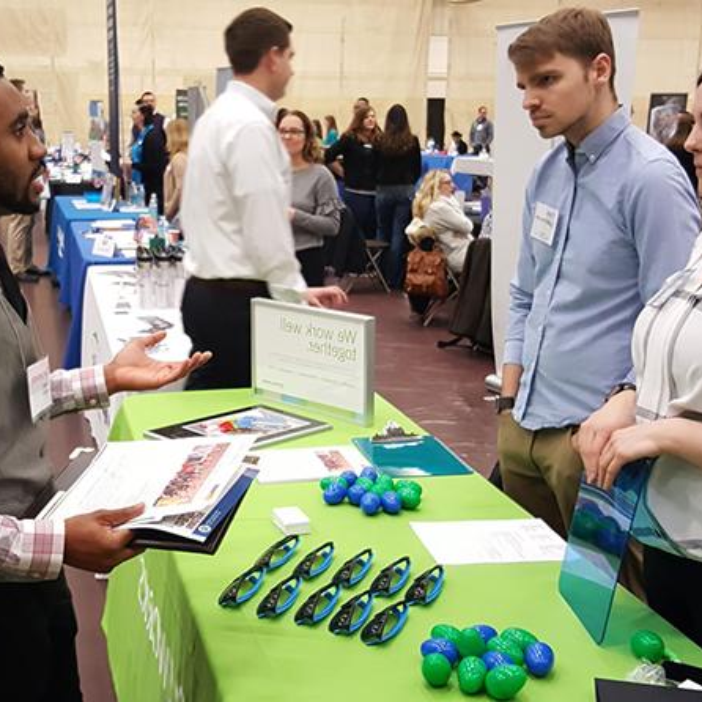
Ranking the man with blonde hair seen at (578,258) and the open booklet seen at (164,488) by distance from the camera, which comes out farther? man with blonde hair
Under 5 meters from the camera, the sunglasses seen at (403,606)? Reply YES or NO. YES.
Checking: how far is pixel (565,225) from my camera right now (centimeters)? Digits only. 264.9
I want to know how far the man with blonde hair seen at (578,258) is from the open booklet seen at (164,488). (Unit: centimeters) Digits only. 91.0
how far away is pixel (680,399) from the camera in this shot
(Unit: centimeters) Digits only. 200.9
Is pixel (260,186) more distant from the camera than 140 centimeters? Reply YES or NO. YES.
